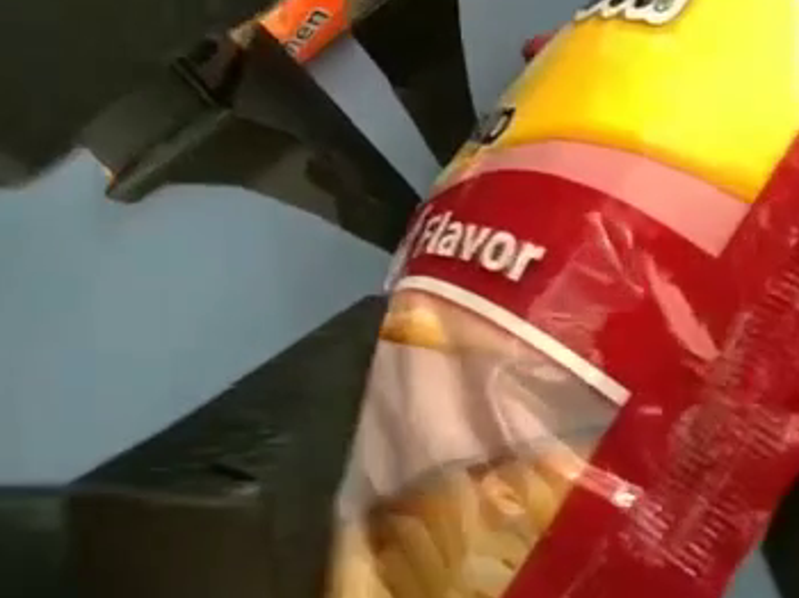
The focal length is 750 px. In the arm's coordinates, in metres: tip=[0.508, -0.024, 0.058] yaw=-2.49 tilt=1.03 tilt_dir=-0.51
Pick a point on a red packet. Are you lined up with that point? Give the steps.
Red packet: at (681, 284)
Where the gripper would land, going straight down: (570, 336)
Offset right in the image ≈ 0.028 m
Offset up in the image ≈ -0.010 m, after correcting for the viewing angle (in raw pixels, the point is above the landing spot)
Image right, in the arm's axes = (cos(yaw), sin(yaw)) = (cos(-2.49), sin(-2.49)) = (-0.795, -0.606)
Image up, in the arm's axes = (-sin(yaw), cos(yaw)) = (0.606, -0.795)
Move = offset right × image right + offset up × image up = 0.028 × (-0.795, -0.606) + (-0.010) × (0.606, -0.795) = (-0.028, -0.009) m
New position = tip + move = (0.508, -0.024) + (-0.028, -0.009) = (0.480, -0.033) m
Length of the move = √((-0.028)² + (-0.009)²) = 0.029 m
Lined up (within 0.02 m)? 0.029 ≥ 0.02, so no
